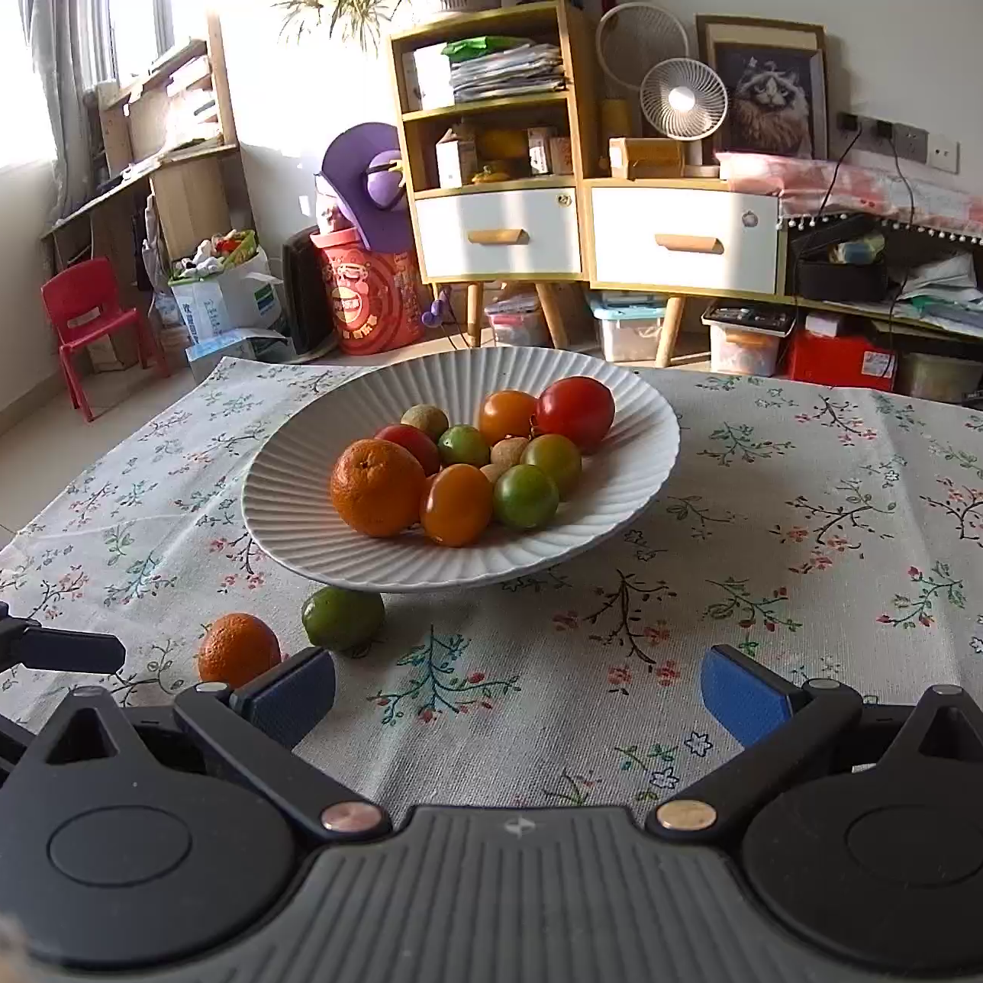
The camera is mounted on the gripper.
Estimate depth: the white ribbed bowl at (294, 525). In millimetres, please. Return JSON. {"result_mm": 234}
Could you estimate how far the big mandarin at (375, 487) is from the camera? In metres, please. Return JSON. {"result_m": 0.221}
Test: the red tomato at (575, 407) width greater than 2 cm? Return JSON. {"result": true}
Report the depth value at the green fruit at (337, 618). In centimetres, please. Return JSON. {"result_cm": 20.6}
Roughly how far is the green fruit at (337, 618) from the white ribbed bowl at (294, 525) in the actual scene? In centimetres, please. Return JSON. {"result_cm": 5.3}
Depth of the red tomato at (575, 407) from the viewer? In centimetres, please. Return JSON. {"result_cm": 25.3}
